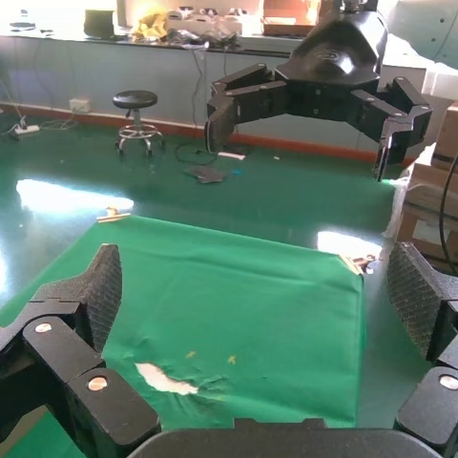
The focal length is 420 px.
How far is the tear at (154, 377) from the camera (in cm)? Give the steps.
True size: about 8.8 cm
Opposite edges: (136, 367), (188, 395)
Size in pixels = sqrt((188 - 136)^2 + (395 - 367)^2) = 59 px
Depth = focal length * true size / size in pixels = 420 * 8.8 / 59 = 62.6 cm
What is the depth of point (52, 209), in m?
2.504
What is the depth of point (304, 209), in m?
2.544
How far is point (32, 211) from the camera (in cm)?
246.8
